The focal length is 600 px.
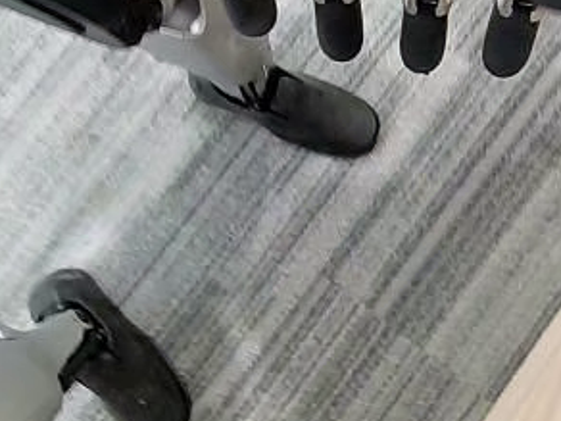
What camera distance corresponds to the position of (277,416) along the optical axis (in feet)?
1.779

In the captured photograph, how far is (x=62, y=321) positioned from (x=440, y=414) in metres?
0.324

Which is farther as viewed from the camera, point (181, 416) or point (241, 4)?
point (181, 416)

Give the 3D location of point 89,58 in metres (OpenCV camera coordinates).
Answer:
(-0.174, -0.142, 0.597)

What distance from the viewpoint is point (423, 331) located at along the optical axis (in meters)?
0.523

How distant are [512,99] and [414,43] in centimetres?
38.9

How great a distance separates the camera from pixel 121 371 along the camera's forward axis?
20.90 inches

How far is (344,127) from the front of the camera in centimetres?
52.8

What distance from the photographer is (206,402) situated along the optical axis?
0.555 metres

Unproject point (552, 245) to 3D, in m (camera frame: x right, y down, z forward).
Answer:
(0.242, 0.031, 0.504)

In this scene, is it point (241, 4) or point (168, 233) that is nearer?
point (241, 4)

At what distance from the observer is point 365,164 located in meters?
0.544

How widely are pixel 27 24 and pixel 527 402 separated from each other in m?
0.557

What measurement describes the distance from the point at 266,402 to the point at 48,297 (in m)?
0.207

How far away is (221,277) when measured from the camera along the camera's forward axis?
561mm

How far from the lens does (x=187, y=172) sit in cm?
57.4

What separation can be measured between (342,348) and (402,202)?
14.2 centimetres

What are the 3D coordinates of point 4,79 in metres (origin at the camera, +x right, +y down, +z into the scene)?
(-0.251, -0.122, 0.609)

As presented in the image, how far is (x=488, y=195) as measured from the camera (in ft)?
1.705

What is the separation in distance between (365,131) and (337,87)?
1.94 inches
